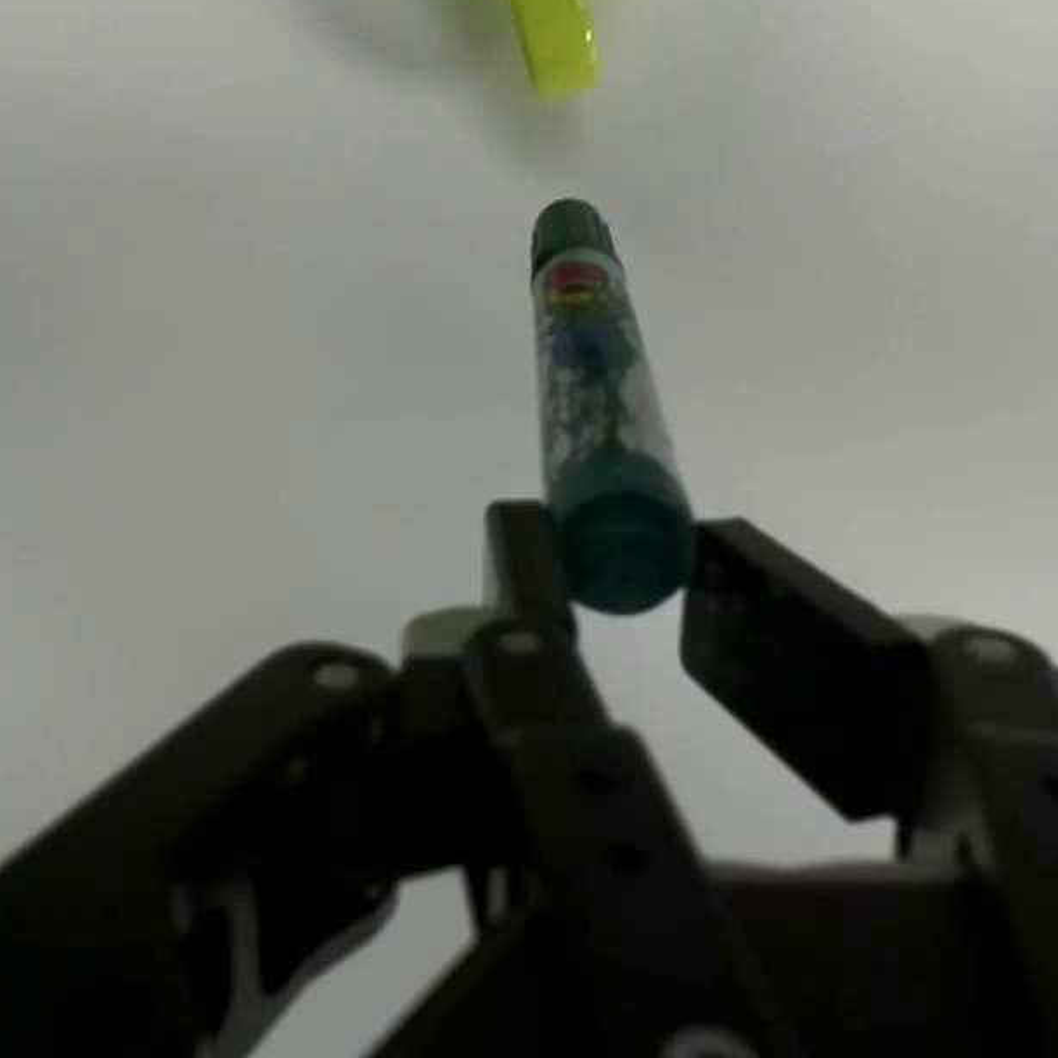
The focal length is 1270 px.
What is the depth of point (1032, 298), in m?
0.362
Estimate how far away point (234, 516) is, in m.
0.403
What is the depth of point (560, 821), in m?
0.093
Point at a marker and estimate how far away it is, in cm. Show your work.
Position in the image: (599, 374)
Endpoints: (540, 424), (657, 391)
Span in the image = sqrt((657 - 540)^2 + (424 - 391)^2) = 122 px
True span ≈ 1.8 cm
Depth = focal length * true span / span in the image = 1270 * 1.8 / 122 = 18.7 cm
